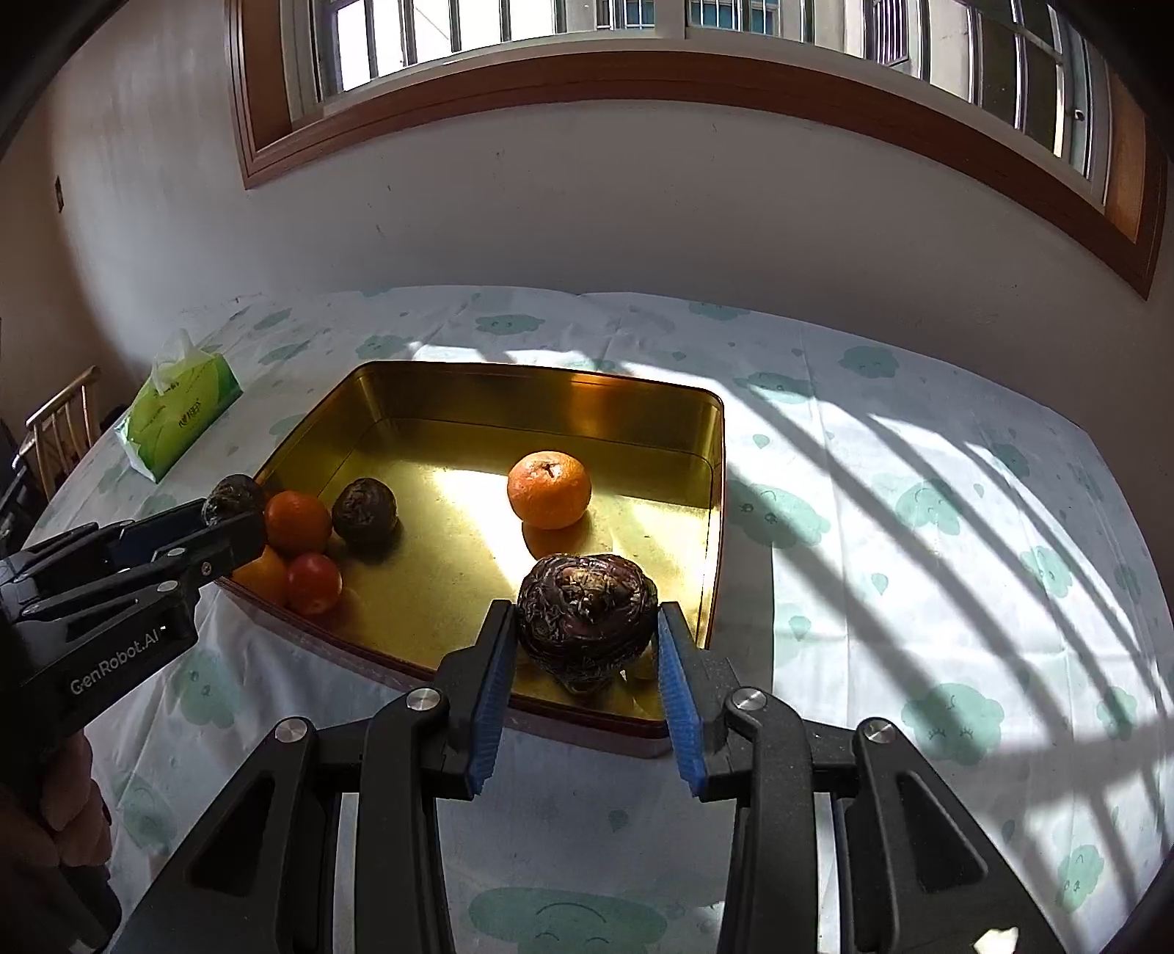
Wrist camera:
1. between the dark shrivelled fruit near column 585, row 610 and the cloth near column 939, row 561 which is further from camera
the cloth
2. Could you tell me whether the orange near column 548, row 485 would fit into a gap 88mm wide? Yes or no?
yes
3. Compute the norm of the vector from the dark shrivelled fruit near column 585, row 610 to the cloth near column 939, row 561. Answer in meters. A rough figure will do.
0.23m
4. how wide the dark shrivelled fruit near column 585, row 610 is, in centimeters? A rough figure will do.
4cm
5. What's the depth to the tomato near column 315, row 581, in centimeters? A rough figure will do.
19cm
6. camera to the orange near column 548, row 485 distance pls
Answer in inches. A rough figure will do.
8in
